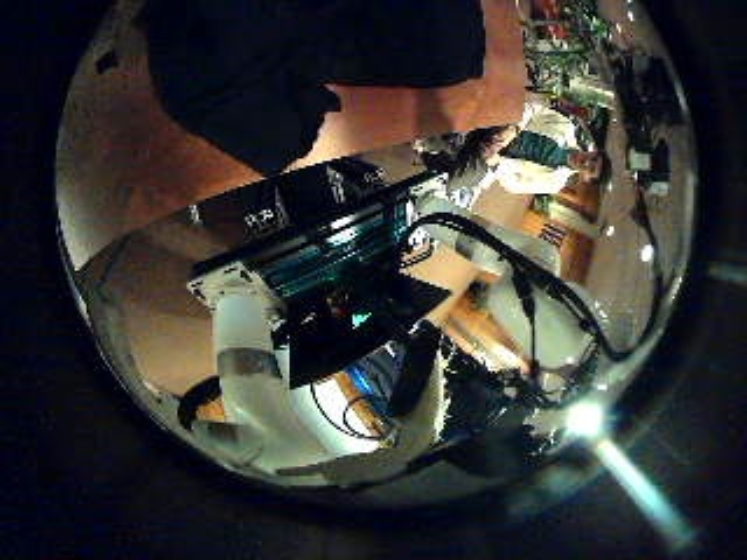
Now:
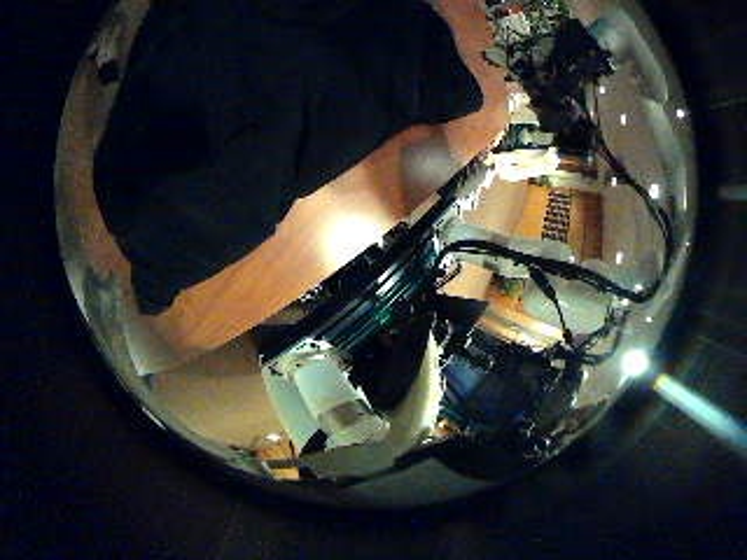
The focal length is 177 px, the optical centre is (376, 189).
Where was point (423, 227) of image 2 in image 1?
[399, 188]
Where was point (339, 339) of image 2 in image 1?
[275, 280]
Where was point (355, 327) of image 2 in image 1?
[297, 273]
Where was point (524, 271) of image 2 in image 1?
[499, 264]
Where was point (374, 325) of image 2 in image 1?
[319, 279]
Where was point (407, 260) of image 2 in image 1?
[371, 215]
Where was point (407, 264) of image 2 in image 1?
[370, 221]
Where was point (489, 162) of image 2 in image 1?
[491, 162]
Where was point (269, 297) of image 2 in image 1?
[201, 177]
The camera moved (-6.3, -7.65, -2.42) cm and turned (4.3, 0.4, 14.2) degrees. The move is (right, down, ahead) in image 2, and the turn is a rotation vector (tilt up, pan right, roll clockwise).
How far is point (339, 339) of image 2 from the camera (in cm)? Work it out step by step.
Same point in image 1: (275, 280)
Lens distortion: too large to triangulate
Depth ≈ 28.2 cm
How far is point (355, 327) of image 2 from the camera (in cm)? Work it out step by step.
Same point in image 1: (297, 273)
Lens distortion: too large to triangulate
Depth ≈ 30.5 cm
